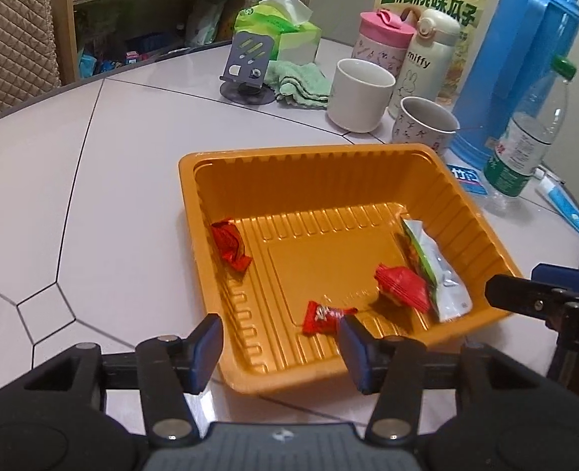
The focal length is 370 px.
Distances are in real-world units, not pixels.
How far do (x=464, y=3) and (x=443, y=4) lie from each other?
0.038m

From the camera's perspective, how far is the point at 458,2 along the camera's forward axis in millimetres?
506

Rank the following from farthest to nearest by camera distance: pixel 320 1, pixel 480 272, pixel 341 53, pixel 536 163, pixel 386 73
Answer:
pixel 320 1 → pixel 341 53 → pixel 386 73 → pixel 536 163 → pixel 480 272

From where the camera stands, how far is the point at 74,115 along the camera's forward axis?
43.9 cm

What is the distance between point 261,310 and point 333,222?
12.9cm

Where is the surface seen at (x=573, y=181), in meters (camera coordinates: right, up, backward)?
(0.867, 0.162, -0.891)

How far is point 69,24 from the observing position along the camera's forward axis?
0.714m

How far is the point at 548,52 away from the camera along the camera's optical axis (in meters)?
0.355

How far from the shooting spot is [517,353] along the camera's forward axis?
31.9cm

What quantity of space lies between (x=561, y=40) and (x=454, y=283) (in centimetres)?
37.1

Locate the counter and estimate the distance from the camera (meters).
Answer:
(42, 195), 0.343 meters

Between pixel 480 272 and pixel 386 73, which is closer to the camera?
pixel 480 272

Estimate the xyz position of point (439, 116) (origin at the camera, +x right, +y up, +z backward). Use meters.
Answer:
(0.213, 0.167, -0.483)

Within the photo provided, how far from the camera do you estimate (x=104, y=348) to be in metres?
0.258

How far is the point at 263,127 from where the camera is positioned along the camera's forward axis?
0.485m

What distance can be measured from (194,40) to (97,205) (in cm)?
110.3

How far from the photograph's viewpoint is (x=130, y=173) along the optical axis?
1.269ft

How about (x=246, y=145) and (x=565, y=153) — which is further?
(x=565, y=153)
